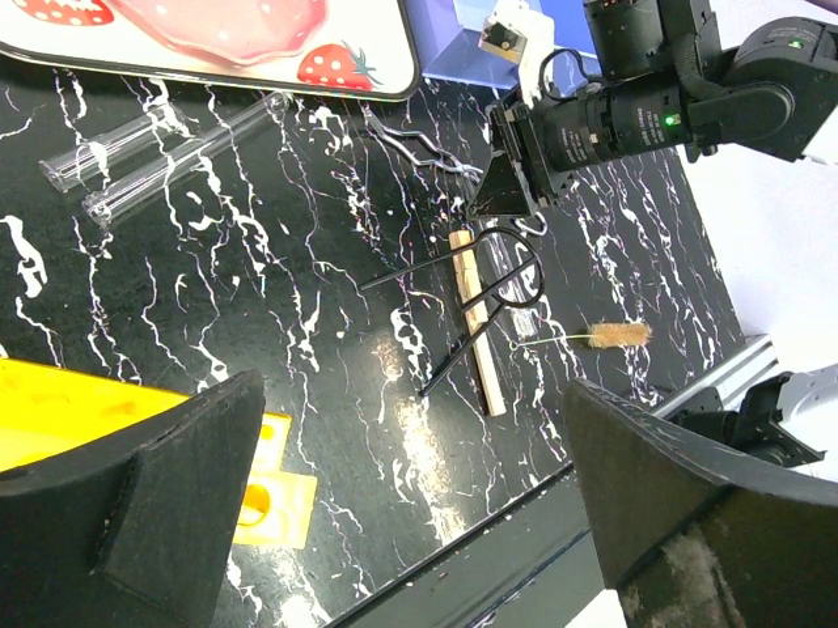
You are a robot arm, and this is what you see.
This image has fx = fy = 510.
**Question:** With respect to the gripper, is the wooden stick @ (464, 262) located on the left or on the right?
**Answer:** right

**Question:** How far ahead along the tool axis is the wooden stick @ (464, 262) from the TCP? I need it in millimetres. No need to be exact. Leave out the unit.
**Answer:** 269

